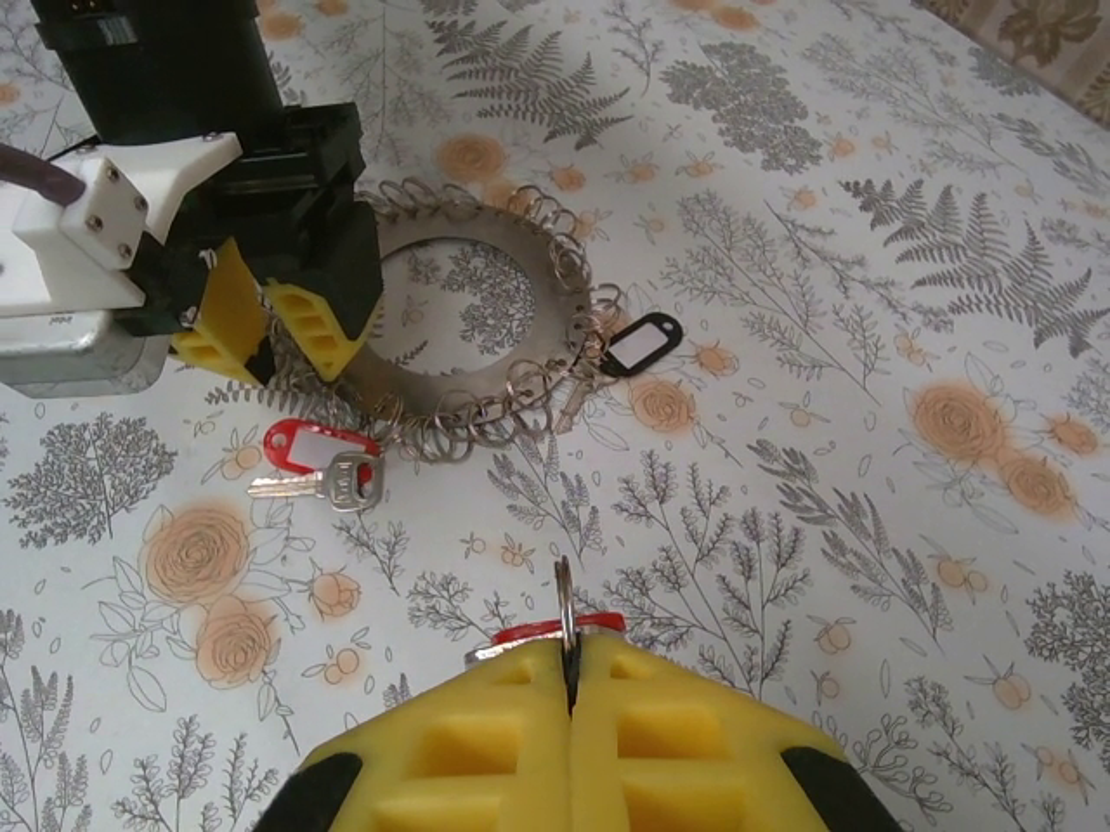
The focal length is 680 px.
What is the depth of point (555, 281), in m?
0.343
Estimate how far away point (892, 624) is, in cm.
26.9
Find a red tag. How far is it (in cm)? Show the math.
Position in the image: (299, 446)
Endpoints: (316, 471), (326, 427)
Size in the image = sqrt((326 - 316)^2 + (471 - 427)^2) = 45 px
Actual size ≈ 1.9 cm
Depth = focal length * actual size / size in the image = 680 * 1.9 / 45 = 28.7 cm
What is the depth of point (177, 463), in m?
0.281
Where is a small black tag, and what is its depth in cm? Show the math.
Position in the image: (649, 337)
Endpoints: (626, 327), (651, 362)
Size in the image = sqrt((651 - 626)^2 + (362 - 327)^2) = 43 px
Actual size ≈ 2.2 cm
Depth = focal length * actual size / size in the image = 680 * 2.2 / 43 = 34.8 cm
